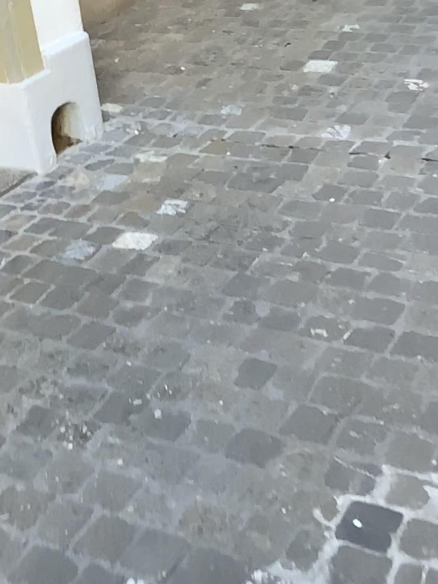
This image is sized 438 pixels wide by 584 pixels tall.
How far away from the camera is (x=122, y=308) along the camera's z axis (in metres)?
2.42

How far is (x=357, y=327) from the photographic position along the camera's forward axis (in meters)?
2.26

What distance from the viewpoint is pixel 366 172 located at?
292cm

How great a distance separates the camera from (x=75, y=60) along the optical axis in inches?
125

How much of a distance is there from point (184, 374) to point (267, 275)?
428mm

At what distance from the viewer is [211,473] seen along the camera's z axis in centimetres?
189

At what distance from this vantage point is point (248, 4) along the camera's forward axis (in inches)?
174

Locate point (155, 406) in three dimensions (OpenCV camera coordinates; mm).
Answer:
(-133, 239, 2080)

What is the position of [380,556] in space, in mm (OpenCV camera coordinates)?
(265, 436, 1674)

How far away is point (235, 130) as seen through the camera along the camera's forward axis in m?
3.28

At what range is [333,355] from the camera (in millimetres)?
2175

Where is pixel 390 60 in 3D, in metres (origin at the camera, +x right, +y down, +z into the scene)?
(0.63, -0.86, 3.71)

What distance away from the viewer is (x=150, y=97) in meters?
3.63
